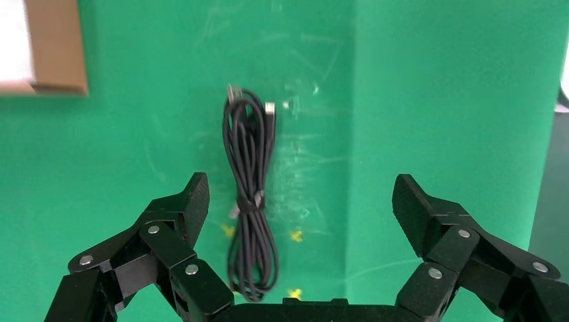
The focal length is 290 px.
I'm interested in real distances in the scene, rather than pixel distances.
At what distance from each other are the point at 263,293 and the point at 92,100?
24.3 cm

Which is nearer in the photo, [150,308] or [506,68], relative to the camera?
[506,68]

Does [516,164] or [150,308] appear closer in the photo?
[516,164]

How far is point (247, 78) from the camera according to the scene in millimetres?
249

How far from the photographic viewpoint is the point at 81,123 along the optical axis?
0.913 ft

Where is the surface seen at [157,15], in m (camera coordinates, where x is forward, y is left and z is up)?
(0.247, 0.109, 0.128)

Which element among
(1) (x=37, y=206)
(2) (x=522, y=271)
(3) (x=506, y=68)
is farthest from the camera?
(1) (x=37, y=206)

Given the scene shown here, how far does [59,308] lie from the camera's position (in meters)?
0.074

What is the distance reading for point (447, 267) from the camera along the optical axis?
3.38 inches

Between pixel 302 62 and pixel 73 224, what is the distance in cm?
28.4

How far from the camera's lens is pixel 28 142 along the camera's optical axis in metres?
0.287

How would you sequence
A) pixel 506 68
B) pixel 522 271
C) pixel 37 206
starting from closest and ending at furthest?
pixel 522 271
pixel 506 68
pixel 37 206

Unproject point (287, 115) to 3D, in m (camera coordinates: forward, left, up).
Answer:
(0.251, -0.002, 0.042)

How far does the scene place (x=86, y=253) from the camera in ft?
0.314

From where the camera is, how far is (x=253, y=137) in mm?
241

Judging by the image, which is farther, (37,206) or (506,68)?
(37,206)

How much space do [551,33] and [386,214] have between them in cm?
18.0

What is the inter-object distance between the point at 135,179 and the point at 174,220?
0.658ft

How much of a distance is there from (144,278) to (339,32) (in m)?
0.215

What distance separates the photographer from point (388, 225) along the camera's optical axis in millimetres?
259

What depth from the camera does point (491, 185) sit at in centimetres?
24.0

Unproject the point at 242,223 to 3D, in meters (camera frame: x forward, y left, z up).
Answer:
(0.250, 0.036, -0.051)

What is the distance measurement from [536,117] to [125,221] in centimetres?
37.9
